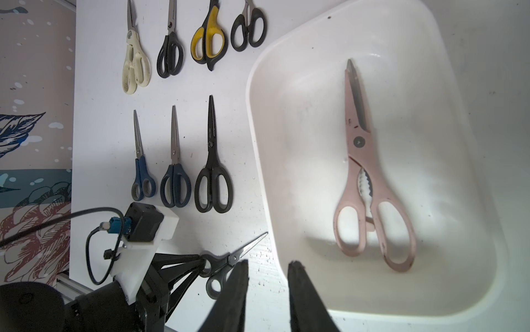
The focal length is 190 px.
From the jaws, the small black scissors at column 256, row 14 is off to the left as seen in the photo.
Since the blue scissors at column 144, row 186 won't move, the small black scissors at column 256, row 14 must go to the left in the image to meet it.
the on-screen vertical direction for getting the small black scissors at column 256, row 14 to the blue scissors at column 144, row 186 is down
